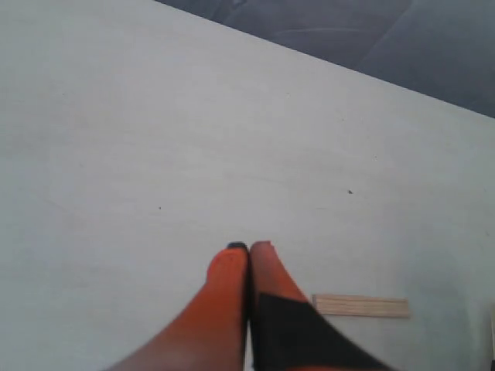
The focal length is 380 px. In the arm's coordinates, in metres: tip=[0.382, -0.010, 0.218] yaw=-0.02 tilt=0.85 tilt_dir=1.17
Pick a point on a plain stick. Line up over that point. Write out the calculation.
Plain stick: at (361, 307)
Going straight down, the gripper lands at: (138, 313)
Error right in the image ≈ 0.221 m
Error up in the image ≈ 0.009 m
Image right, in the arm's axes = (cos(yaw), sin(yaw)) = (cos(-0.02), sin(-0.02)) = (1.000, -0.020)
Image up, in the arm's axes = (-sin(yaw), cos(yaw)) = (0.020, 1.000)
Move = error right × image right + error up × image up = 0.221 × (1.000, -0.020) + 0.009 × (0.020, 1.000) = (0.221, 0.005) m
Goal = tip + move = (0.382, -0.010) + (0.221, 0.005) = (0.603, -0.005) m
Distance to move = √(0.221² + 0.005²) = 0.221 m
Lined up before the move (within 0.02 m)? 0.221 ≥ 0.02, so no
